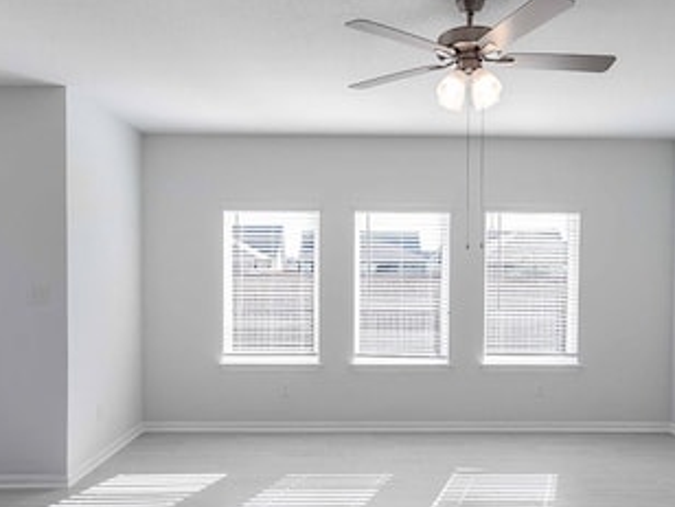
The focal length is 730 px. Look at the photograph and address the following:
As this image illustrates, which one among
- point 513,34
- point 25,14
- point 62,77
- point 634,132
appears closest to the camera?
point 513,34

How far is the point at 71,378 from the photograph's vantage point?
4787 mm

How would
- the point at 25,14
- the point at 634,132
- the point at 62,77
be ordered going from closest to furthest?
the point at 25,14 < the point at 62,77 < the point at 634,132

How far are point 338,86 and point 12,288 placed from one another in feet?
8.03

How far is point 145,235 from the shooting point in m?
6.38

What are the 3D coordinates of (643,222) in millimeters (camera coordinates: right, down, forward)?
(2684, -261, 6371)

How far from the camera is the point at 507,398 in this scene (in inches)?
249

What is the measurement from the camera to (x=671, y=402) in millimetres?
6280

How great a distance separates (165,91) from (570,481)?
3695 mm

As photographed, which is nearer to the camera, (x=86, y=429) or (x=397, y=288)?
(x=86, y=429)

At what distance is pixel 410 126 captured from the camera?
233 inches

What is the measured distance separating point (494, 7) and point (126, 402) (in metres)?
4.24

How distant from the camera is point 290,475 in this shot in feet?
16.2

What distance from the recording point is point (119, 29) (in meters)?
3.66

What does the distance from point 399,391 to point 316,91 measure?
9.25 feet

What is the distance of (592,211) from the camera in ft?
20.9

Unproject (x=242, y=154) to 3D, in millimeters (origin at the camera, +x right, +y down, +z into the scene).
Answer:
(-812, -837, 6402)

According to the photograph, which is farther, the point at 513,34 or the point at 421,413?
the point at 421,413

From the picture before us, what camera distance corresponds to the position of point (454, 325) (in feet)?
20.9

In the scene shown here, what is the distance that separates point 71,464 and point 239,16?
3092 mm

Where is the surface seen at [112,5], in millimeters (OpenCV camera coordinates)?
(-983, -1081, 3331)

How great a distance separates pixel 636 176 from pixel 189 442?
174 inches

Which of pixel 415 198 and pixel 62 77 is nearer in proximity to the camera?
pixel 62 77
